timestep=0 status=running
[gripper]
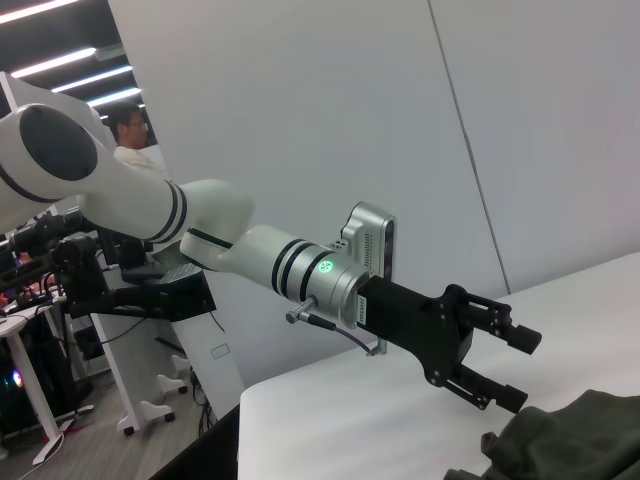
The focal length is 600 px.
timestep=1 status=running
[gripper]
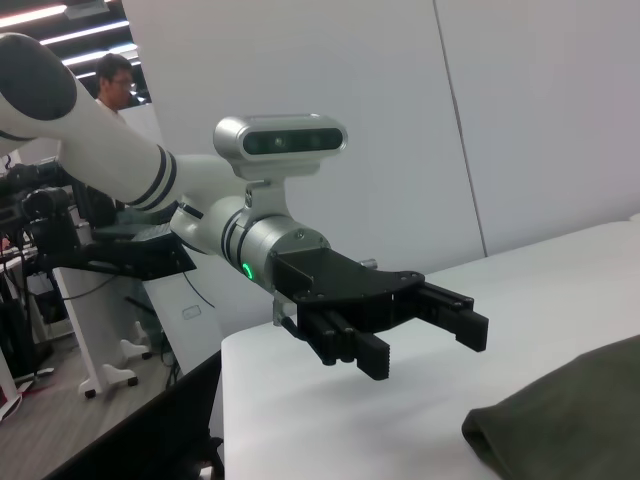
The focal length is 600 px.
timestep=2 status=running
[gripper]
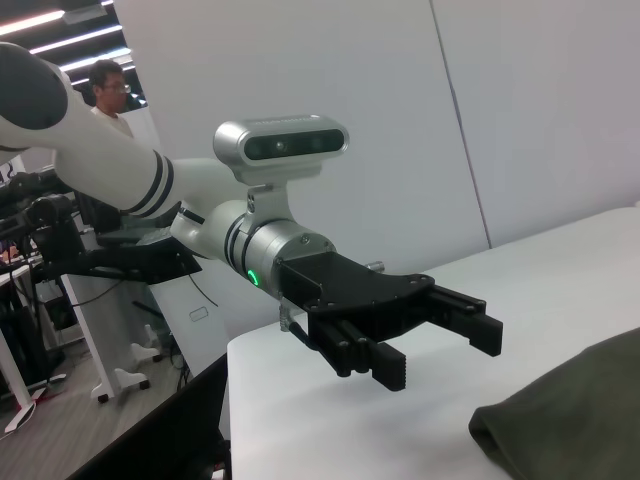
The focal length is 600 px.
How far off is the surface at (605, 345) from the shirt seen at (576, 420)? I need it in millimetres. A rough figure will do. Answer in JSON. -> {"value_mm": 87}
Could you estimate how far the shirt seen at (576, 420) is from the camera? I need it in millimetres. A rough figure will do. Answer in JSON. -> {"value_mm": 379}
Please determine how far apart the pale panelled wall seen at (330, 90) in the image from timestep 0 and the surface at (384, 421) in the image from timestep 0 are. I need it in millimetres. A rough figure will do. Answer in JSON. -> {"value_mm": 444}
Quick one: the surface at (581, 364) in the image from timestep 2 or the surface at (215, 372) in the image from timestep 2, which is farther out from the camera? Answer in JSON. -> {"value": "surface at (215, 372) in the image from timestep 2"}
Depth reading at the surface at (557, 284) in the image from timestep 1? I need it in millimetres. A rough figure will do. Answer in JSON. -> {"value_mm": 673}
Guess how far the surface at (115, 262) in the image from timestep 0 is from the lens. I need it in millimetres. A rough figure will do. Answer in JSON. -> {"value_mm": 1590}
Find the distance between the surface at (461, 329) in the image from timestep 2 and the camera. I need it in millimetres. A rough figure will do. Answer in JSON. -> {"value_mm": 392}
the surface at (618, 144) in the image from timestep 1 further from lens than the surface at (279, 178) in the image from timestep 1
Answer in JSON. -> {"value": true}
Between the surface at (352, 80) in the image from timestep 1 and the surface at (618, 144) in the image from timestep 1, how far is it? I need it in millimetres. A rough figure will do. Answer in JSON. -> {"value_mm": 417}
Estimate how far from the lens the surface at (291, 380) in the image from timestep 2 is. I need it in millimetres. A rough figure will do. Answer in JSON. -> {"value_mm": 598}
